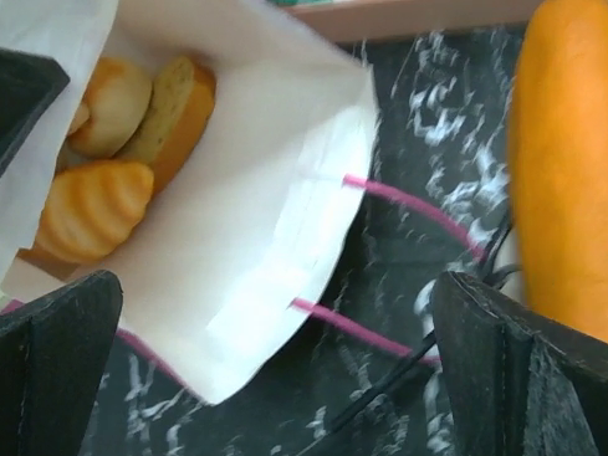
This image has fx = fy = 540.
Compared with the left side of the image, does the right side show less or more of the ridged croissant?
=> Less
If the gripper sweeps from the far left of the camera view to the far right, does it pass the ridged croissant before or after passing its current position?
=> Before
